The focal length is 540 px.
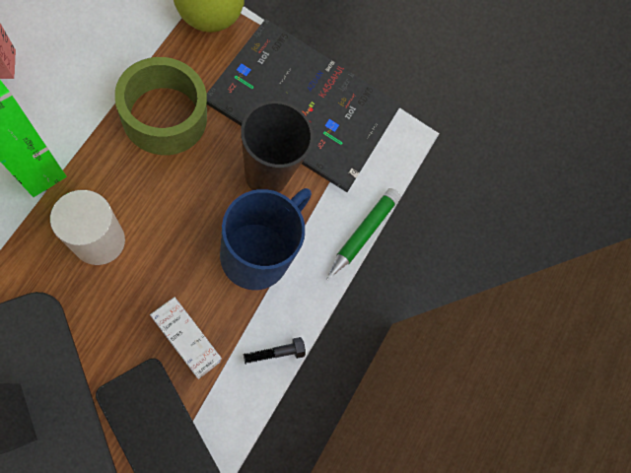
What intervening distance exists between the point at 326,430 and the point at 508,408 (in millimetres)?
833

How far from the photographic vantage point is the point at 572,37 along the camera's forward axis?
6.512ft

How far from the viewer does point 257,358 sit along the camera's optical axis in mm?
562

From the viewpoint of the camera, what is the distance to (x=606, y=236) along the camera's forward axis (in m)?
1.780

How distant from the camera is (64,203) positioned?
49.6 cm

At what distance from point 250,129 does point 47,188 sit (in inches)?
9.02

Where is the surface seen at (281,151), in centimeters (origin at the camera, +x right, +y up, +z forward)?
(-3.9, 9.7, 61.2)

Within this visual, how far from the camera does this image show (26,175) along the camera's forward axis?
0.529 meters

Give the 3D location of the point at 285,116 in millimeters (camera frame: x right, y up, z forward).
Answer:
(-31, 123, 554)

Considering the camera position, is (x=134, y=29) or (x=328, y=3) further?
(x=328, y=3)

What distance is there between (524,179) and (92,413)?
1.591 m

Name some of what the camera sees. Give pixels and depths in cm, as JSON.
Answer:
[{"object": "book", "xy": [315, 91], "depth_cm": 66.1}, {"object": "cylinder", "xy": [88, 227], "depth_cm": 49.5}, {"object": "bolt", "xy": [278, 352], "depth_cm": 56.5}, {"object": "cup", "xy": [274, 144], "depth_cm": 60.5}]

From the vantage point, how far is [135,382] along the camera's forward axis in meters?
0.536

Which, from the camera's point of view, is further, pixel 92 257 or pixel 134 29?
pixel 134 29

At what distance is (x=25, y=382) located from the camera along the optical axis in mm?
516

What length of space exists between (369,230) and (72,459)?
1.240 ft

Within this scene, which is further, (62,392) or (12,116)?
(62,392)

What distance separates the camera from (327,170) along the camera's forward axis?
0.635 metres
